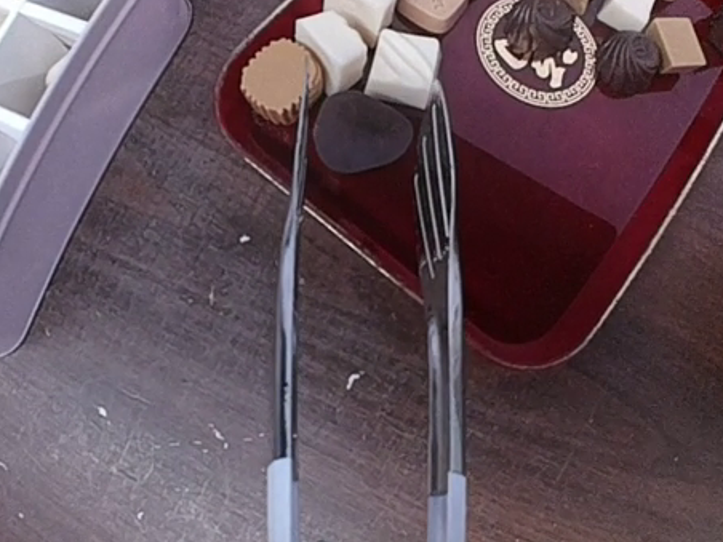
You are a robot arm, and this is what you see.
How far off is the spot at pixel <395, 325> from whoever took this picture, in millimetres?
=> Estimated at 201 millimetres.
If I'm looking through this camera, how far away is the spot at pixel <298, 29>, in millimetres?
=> It's about 186 millimetres away.
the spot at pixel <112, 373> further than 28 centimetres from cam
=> No.
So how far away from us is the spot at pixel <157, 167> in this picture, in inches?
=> Maybe 8.1 inches.
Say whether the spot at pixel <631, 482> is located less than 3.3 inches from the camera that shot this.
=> No.
